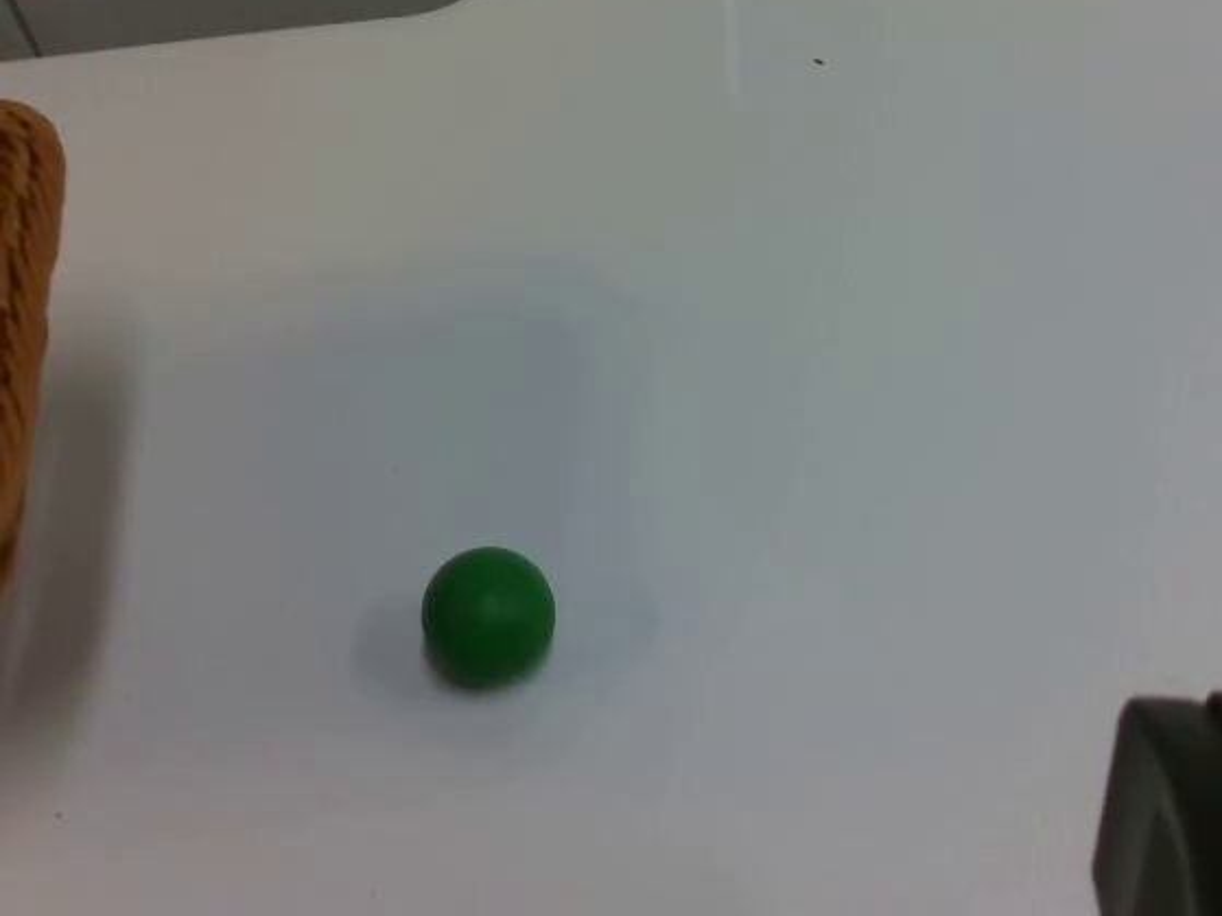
The real width of the ball at pixel (488, 617) is roughly 4.3 centimetres.
